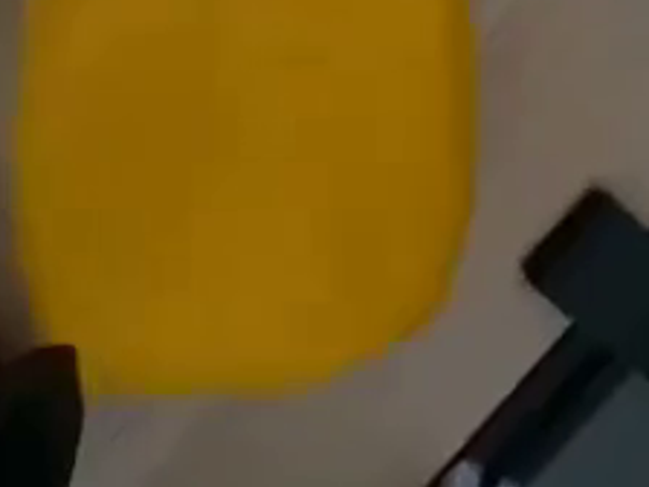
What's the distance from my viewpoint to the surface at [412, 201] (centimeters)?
13.2 centimeters

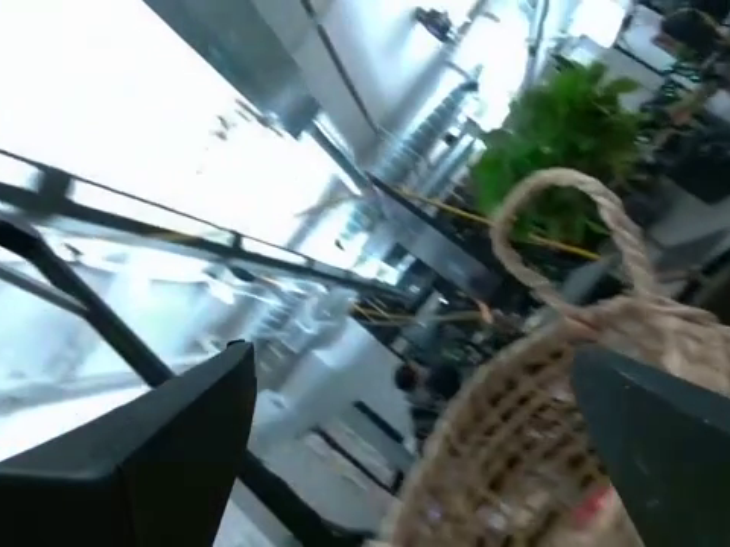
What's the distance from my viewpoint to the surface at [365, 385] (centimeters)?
529.4 centimeters

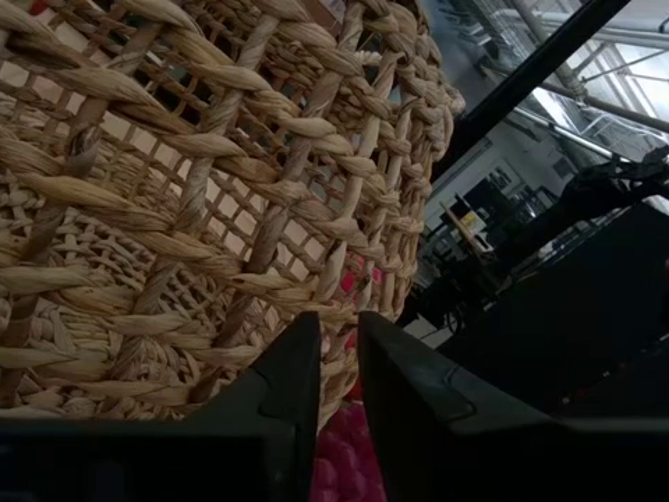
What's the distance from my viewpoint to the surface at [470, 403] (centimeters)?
6.4 centimeters

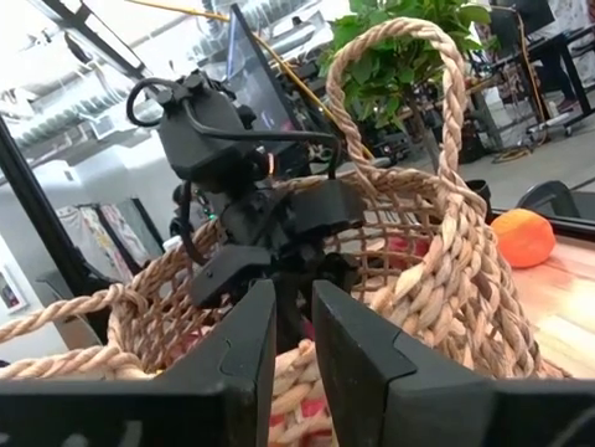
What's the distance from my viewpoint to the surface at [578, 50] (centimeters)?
382.5 centimeters

